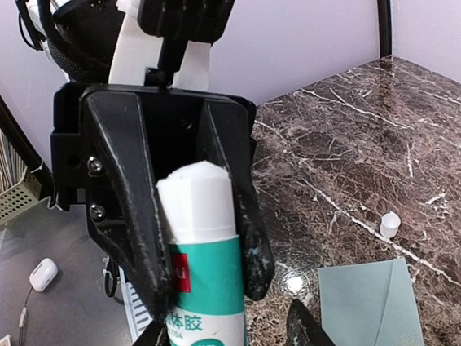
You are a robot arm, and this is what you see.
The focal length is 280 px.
Is the claim 'the small white cap at pixel (390, 223) is not on the left side of the photo' correct? Yes.
If the image is revealed gradually from the bottom up, which of the envelope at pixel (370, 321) or the small white cap at pixel (390, 223) appears last? The small white cap.
